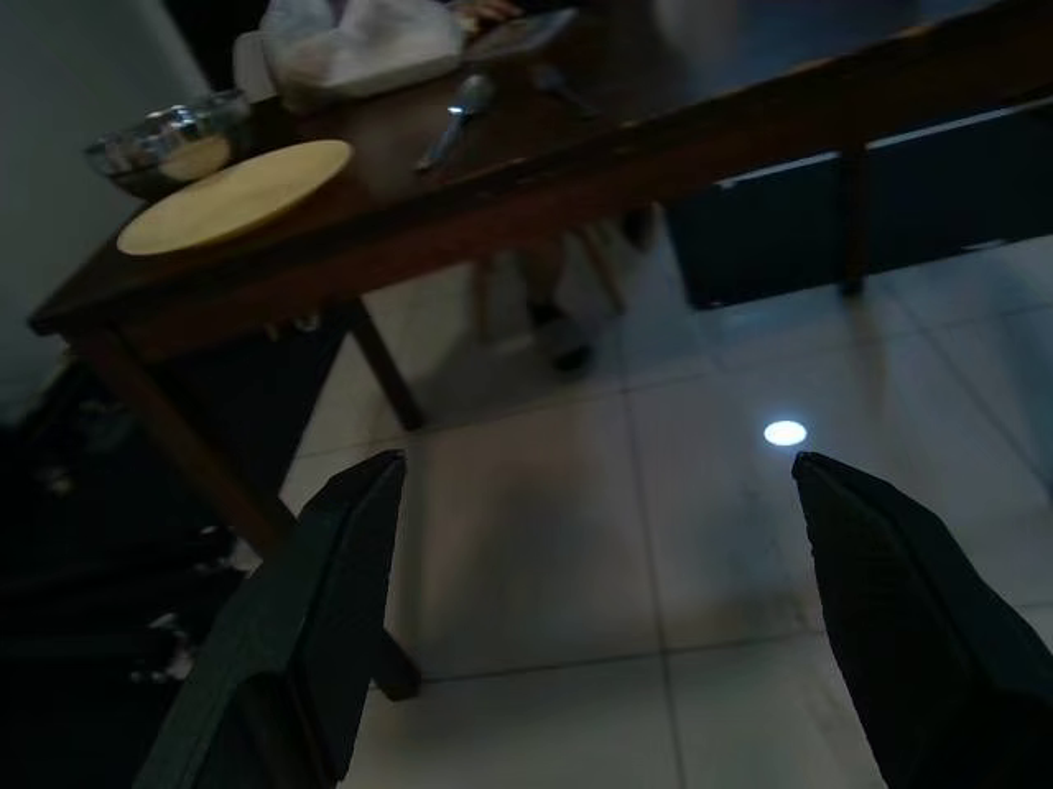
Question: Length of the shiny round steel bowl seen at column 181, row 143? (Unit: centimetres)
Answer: 16.1

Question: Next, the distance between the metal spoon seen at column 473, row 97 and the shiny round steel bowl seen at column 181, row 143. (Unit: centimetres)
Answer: 30.5

